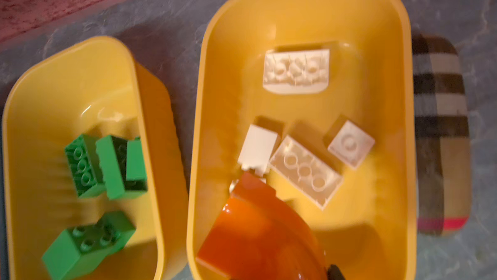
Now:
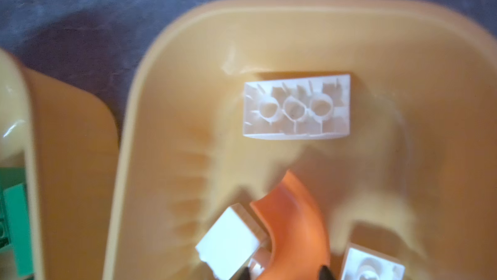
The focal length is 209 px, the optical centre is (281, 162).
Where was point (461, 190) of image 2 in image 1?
[388, 68]
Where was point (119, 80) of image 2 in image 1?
[167, 66]
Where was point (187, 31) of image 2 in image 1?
[232, 8]
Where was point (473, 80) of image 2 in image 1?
[380, 7]
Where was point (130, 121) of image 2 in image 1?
[202, 60]
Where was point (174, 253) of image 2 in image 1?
[225, 157]
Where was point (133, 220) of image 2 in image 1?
[206, 119]
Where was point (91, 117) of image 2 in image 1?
[158, 83]
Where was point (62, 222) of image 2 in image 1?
[155, 137]
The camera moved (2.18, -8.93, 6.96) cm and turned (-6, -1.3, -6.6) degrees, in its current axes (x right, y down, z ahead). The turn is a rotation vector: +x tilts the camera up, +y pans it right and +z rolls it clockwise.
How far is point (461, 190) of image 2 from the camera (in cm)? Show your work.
Same point in image 1: (388, 68)
Lens distortion: small, but non-square pixels can throw off triangulation
Depth by eye: about 9.0 cm
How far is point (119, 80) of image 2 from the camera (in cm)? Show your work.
Same point in image 1: (167, 66)
Lens distortion: small, but non-square pixels can throw off triangulation
Depth by eye: about 18.9 cm
